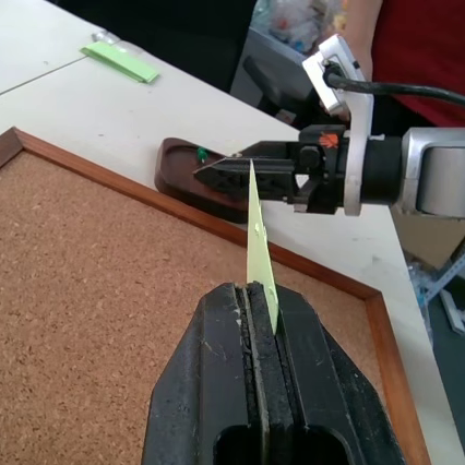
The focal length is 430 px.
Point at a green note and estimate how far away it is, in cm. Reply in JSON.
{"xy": [106, 54], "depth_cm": 50.6}
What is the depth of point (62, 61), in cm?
44.9
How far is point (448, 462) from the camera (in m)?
0.257
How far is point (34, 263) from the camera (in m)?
0.222
